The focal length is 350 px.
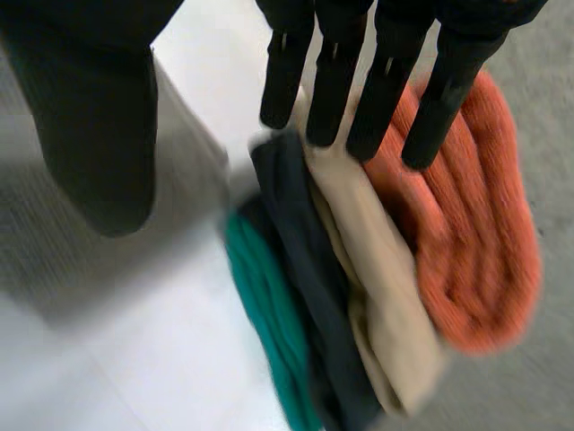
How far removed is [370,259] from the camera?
0.219 metres

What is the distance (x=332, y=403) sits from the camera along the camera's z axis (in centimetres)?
25.1

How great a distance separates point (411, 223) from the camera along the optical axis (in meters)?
0.234

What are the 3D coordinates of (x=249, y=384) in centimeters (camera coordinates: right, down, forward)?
(-2.5, 12.4, 25.3)

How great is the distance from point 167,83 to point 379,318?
25.4cm

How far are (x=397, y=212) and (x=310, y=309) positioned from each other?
0.089 metres

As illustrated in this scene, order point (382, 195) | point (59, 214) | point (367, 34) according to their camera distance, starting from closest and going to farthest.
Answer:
point (59, 214) → point (382, 195) → point (367, 34)

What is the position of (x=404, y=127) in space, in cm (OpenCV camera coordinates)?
(7.4, -5.2, 21.7)

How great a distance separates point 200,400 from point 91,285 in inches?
3.80

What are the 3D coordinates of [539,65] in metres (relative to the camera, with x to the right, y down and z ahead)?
(0.367, -0.212, 0.502)

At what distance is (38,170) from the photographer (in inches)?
7.40

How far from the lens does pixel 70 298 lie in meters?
0.180

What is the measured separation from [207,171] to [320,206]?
117 mm

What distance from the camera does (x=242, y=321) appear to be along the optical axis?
0.886 ft

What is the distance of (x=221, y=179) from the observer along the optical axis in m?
0.318

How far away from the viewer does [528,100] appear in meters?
0.522

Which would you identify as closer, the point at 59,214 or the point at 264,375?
the point at 59,214

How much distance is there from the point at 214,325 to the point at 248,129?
0.229 metres

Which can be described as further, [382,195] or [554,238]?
[554,238]

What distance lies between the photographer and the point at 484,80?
0.190 metres

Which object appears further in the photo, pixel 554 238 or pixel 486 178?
pixel 554 238

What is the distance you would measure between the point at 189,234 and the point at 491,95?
0.211 m

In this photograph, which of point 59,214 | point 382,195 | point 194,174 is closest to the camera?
point 59,214
